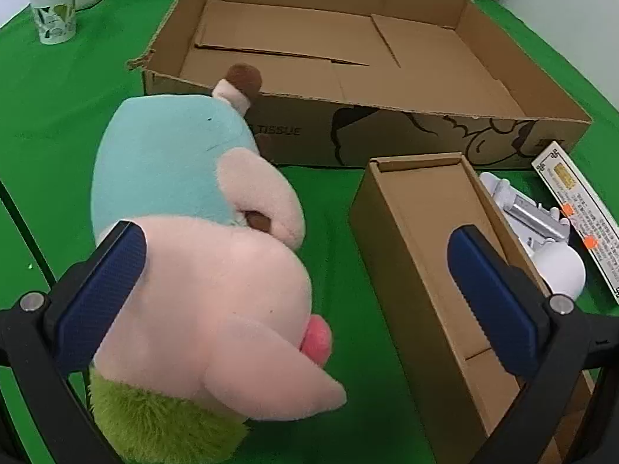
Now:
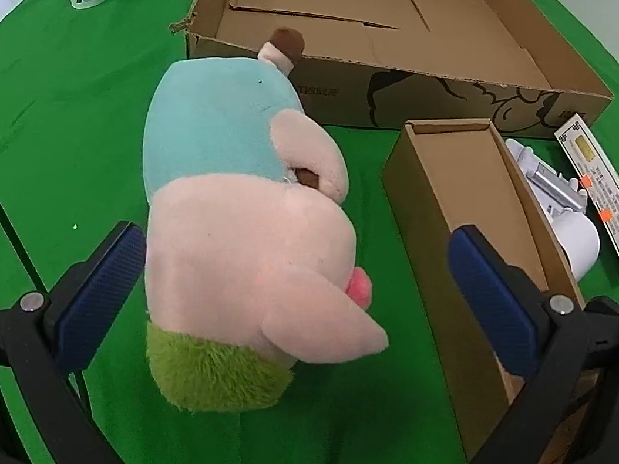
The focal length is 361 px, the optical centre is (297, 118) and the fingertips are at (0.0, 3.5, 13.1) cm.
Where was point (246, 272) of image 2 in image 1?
[188, 322]
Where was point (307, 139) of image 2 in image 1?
[258, 180]
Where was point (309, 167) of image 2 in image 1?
[259, 210]
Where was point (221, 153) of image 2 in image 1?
[166, 194]
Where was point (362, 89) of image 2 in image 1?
[325, 127]
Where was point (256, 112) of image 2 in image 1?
[204, 151]
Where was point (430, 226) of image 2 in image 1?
[399, 268]
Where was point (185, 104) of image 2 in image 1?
[133, 143]
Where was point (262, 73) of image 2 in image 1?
[213, 111]
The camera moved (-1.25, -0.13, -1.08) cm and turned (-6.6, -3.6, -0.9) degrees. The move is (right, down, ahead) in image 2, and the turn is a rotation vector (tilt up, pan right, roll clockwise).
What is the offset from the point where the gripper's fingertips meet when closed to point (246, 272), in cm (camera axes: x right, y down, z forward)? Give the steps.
Match in image 1: (188, 322)
Lens distortion: too large to triangulate
Depth ≈ 11.7 cm
Right of the camera ≈ -1.8 cm
Down from the camera ≈ 5.4 cm
From the fingertips = (right, down, depth) - fingertips = (-1.8, 5.4, 11.7) - (0.0, 3.5, 13.1) = (-1.8, 1.9, -1.4) cm
Is that point where the fingertips would close? maybe
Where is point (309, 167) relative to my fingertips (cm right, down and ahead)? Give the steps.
Match in image 1: (259, 210)
Lens distortion: small
Corrected for the turn = (259, 210) rotated by (6.6, 3.6, 0.9) degrees = (281, 166)
Parallax in x = 281 - 309 = -28 px
Pixels from centre = 281 - 297 = -16 px
Depth = (focal length · move right - pixels from centre · move ahead) / parallax = (361 · (-1.25) - (-16) · (-1.08)) / (-28) = (-451.25 - 17.28) / (-28) = -468.53 / (-28) = 16.7 cm
Right of the camera = (x - centre x) · depth / focal length = (309 - 297) · 16.7 / 361 = 0.6 cm
Down from the camera = (y - centre y) · depth / focal length = (167 - 118) · 16.7 / 361 = 2.3 cm
From the fingertips = (right, down, depth) - fingertips = (0.6, 2.3, 16.7) - (0.0, 3.5, 13.1) = (0.6, -1.2, 3.6) cm
Is that point where the fingertips would close? no
